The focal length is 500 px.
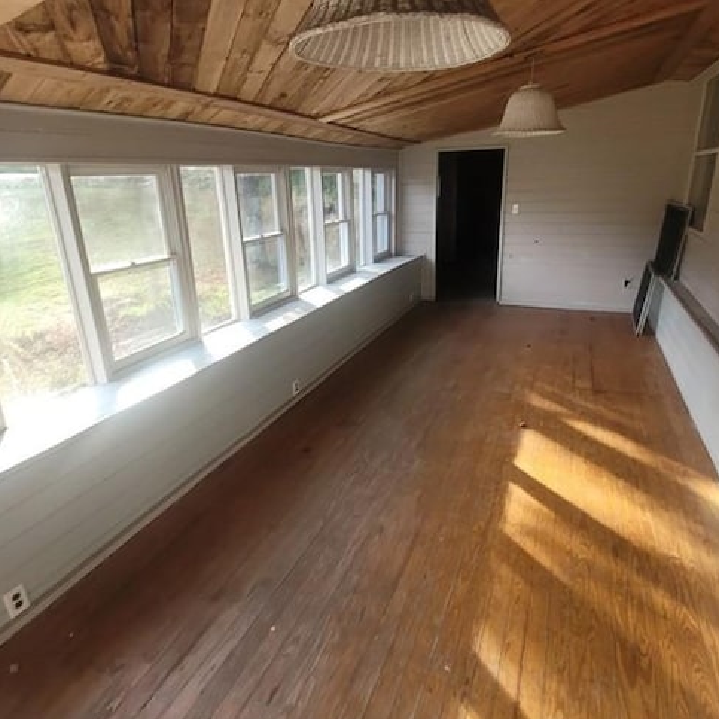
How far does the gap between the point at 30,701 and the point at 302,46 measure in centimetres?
231

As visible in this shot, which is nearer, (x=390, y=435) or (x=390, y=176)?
(x=390, y=435)

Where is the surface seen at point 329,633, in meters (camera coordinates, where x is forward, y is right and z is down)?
(2.09, -0.12, 1.13)

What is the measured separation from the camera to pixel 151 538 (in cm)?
265

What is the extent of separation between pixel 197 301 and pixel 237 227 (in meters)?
0.63

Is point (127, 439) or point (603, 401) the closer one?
point (127, 439)

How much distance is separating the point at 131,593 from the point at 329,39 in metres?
2.36

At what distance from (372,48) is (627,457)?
3.16m

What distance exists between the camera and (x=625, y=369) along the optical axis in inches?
187

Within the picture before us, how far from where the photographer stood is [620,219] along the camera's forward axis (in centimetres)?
622

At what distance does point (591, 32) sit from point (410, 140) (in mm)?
3084

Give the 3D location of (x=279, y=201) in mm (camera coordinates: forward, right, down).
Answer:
(4057, -653, -1283)

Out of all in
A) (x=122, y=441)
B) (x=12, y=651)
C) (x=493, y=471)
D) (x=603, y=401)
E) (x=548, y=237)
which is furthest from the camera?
(x=548, y=237)

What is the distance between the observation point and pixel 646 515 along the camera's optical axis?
2784 millimetres

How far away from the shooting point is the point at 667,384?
4391 millimetres

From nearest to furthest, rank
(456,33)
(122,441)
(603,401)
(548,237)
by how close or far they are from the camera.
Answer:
(456,33), (122,441), (603,401), (548,237)

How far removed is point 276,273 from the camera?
167 inches

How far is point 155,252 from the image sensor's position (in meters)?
2.94

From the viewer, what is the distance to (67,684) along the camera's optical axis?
74.6 inches

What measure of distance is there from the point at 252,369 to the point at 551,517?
210cm

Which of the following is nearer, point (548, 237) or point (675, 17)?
point (675, 17)

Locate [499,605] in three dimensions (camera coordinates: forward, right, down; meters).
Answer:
(2.22, 0.61, 1.08)

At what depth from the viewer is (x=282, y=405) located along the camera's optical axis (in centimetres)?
397
